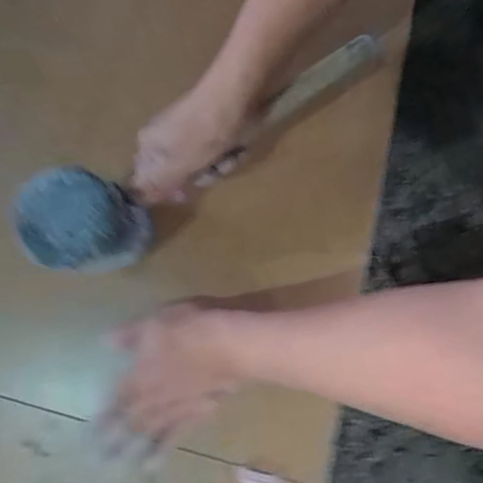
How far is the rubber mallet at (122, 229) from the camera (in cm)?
34.1
